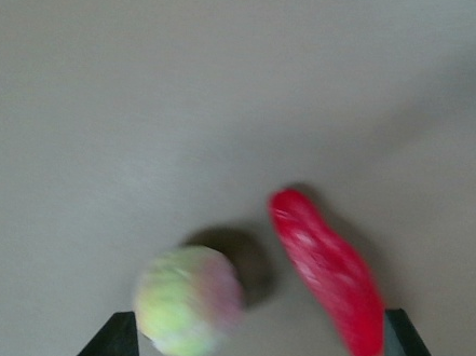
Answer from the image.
Operator: If the image were rotated 180 degrees, which side of the peach-like fruit at column 187, row 302 would the chili at column 330, row 273 be on, right or left?
Robot: Left
Operator: Would a left-to-right scan of this photo reach the chili at column 330, row 273 before the peach-like fruit at column 187, row 302?
Robot: No
